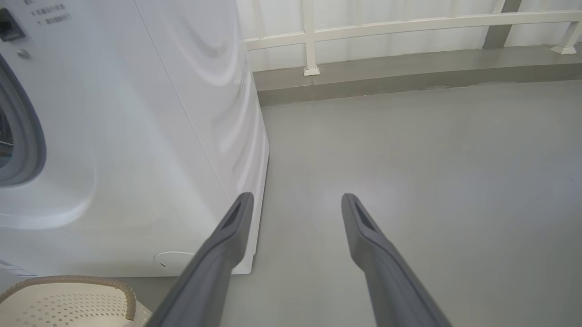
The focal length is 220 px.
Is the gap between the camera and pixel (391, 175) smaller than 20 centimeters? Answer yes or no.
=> No
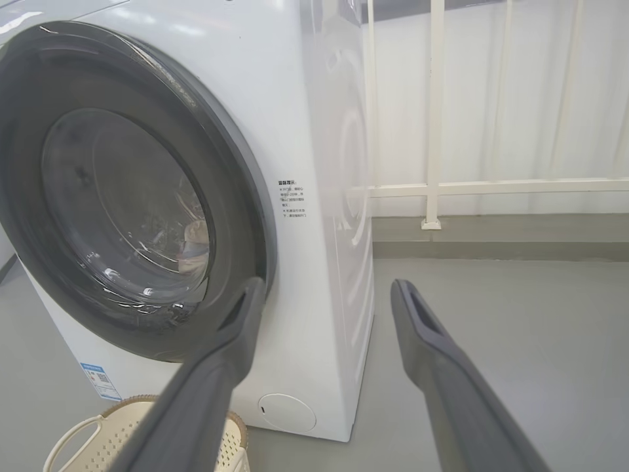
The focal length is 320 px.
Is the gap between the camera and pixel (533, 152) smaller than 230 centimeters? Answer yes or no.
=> Yes
